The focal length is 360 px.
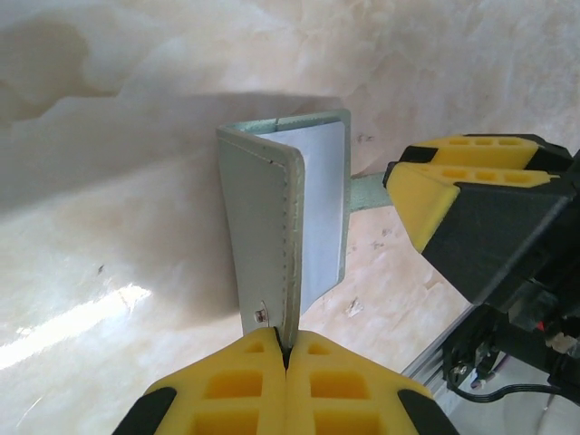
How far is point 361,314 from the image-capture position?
253 mm

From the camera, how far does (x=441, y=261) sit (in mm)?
157

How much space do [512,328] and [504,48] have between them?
27.8 cm

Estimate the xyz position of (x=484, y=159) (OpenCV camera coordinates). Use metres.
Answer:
(0.101, -0.030, 0.178)

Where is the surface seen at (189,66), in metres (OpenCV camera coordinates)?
(-0.038, -0.061, 0.141)

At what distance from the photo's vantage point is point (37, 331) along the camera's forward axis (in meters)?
0.130

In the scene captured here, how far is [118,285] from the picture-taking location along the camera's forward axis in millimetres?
145

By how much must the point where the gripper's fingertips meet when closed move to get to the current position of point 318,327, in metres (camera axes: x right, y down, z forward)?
(0.021, 0.034, 0.134)

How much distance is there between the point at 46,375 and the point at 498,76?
0.362m

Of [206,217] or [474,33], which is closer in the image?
[206,217]

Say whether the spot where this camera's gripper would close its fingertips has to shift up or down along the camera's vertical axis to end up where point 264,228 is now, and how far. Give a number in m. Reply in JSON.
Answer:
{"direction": "up", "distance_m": 0.032}

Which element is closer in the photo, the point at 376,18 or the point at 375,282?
the point at 376,18

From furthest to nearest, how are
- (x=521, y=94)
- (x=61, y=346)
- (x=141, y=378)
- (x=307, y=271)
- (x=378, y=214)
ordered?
(x=521, y=94) > (x=378, y=214) > (x=307, y=271) > (x=141, y=378) > (x=61, y=346)

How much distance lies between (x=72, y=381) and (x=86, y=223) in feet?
0.217

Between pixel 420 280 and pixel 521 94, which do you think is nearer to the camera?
pixel 420 280

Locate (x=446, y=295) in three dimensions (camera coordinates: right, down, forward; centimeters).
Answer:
(15.1, 7.0, 32.9)

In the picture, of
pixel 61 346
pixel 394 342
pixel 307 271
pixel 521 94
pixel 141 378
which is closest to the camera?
pixel 61 346

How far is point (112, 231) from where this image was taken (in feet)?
0.454

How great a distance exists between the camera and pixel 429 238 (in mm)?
156

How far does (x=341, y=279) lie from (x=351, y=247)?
2.3 cm

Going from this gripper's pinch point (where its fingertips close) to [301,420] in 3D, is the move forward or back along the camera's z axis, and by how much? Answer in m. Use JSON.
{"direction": "back", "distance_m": 0.040}

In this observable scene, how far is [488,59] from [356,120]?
15.6 cm

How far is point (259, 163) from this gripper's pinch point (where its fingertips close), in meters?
0.050

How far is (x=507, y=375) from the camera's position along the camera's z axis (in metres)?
0.452

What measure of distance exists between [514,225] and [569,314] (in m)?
0.039

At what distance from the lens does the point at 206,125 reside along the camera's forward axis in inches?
5.96

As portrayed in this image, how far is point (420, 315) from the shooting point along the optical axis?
309 mm
